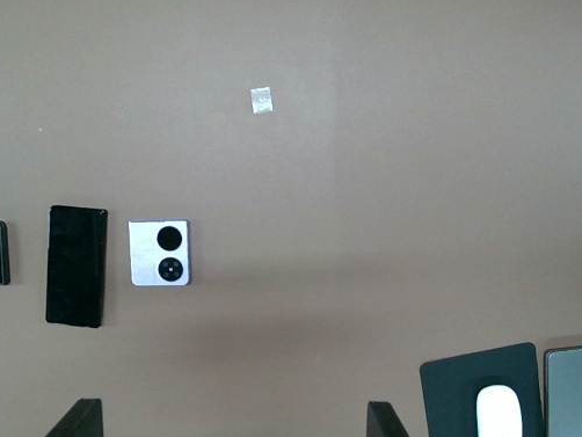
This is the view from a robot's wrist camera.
pixel x=356, y=123 depth value (metres)	0.580
pixel x=356, y=420 depth value (metres)	0.622
pixel x=118, y=16 depth value (metres)	0.544
